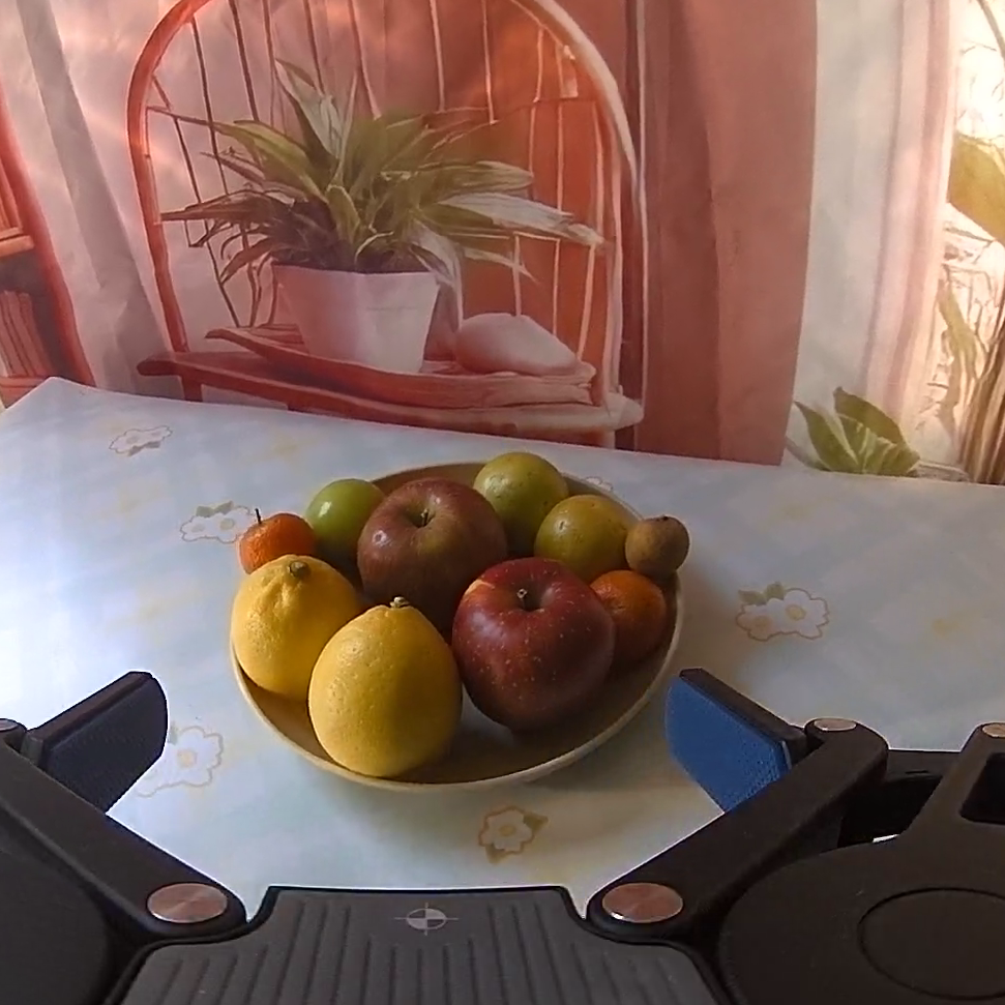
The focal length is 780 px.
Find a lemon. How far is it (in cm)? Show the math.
Pixel: (294, 601)
Opposite edges: (249, 677), (323, 562)
Span in pixels = sqrt((323 - 249)^2 + (677 - 562)^2) = 137 px
Physical span: about 5.5 cm
Distance from the camera = focal length * physical span / span in pixels = 780 * 5.5 / 137 = 31.3 cm
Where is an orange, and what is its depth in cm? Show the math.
Pixel: (639, 611)
Opposite edges: (620, 569), (648, 653)
Span in pixels = sqrt((648 - 620)^2 + (653 - 569)^2) = 89 px
Physical span: about 3.6 cm
Distance from the camera = focal length * physical span / span in pixels = 780 * 3.6 / 89 = 31.6 cm
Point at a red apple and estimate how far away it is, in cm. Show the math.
Pixel: (530, 629)
Opposite edges: (495, 566), (570, 716)
Span in pixels = sqrt((570 - 495)^2 + (716 - 566)^2) = 168 px
Physical span: about 6.2 cm
Distance from the camera = focal length * physical span / span in pixels = 780 * 6.2 / 168 = 28.8 cm
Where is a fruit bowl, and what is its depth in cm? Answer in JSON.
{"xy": [483, 756], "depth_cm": 27.7}
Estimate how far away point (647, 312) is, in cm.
50.2
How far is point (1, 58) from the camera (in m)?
0.532
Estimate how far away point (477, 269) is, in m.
0.522
